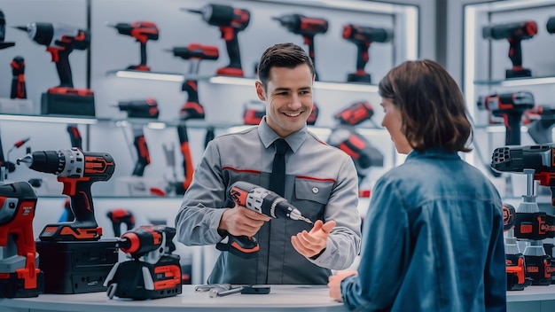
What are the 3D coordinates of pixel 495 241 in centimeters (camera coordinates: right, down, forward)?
(60, 24, 201)

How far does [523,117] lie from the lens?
4766mm

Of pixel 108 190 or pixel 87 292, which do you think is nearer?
pixel 87 292

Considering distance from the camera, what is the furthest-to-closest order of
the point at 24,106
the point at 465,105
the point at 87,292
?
the point at 24,106 → the point at 87,292 → the point at 465,105

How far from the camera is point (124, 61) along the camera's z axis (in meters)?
4.62

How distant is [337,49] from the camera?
17.6 feet

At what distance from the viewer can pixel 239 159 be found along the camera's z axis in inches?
111

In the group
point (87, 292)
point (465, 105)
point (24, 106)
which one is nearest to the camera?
point (465, 105)

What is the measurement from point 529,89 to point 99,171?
3348mm

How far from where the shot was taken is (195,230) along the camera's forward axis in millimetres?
2609

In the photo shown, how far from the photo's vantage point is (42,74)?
4.41m

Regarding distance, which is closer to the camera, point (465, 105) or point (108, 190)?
point (465, 105)

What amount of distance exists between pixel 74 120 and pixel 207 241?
212cm

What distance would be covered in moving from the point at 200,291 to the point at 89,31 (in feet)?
8.21

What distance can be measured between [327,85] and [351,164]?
236cm

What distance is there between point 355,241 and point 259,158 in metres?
0.50

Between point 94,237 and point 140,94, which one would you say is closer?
point 94,237

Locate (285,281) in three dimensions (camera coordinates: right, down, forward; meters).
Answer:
(0.03, 0.47, 2.72)

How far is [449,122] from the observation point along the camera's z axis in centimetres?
192

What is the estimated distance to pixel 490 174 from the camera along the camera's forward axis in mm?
4961

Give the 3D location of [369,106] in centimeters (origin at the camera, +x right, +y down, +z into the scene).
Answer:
(66, -35, 521)

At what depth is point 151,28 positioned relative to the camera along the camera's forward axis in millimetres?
4551

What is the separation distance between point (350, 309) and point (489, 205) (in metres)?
0.53
